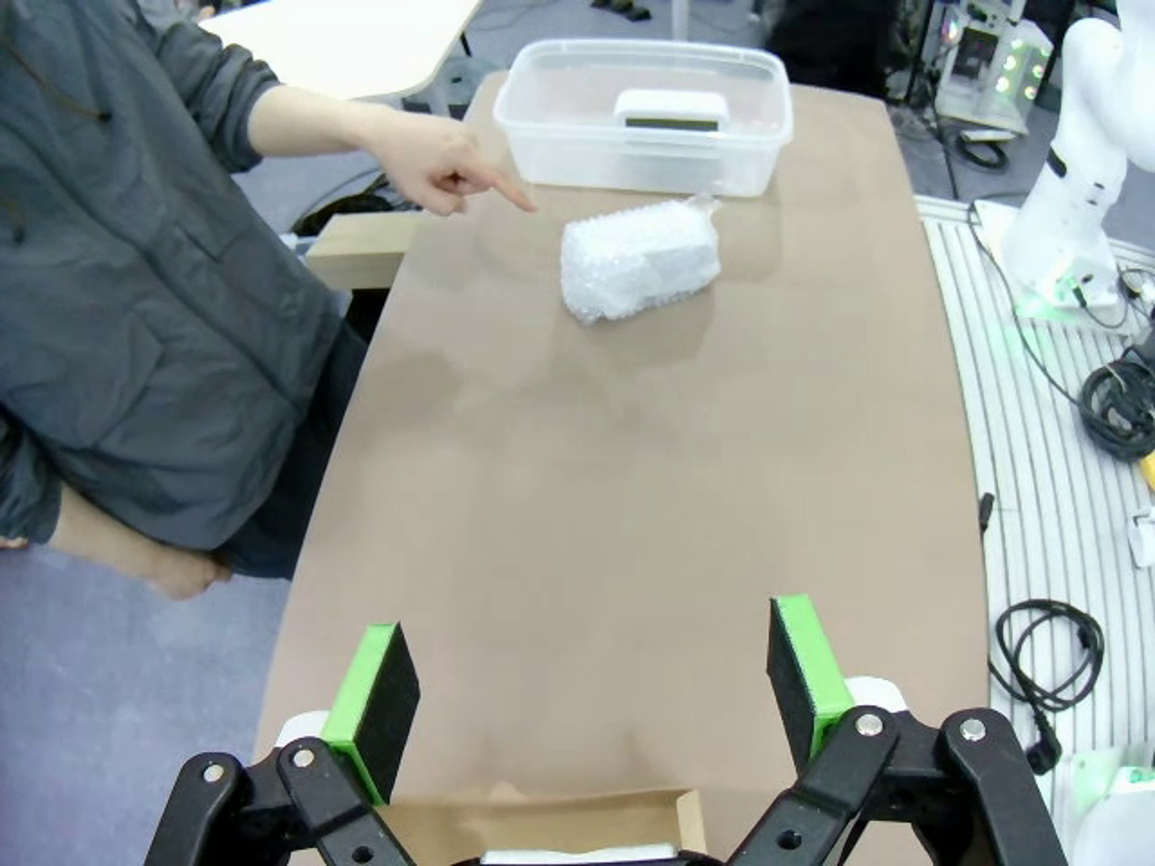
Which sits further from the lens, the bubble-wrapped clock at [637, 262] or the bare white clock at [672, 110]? Of the two, the bare white clock at [672, 110] and the bubble-wrapped clock at [637, 262], the farther is the bare white clock.
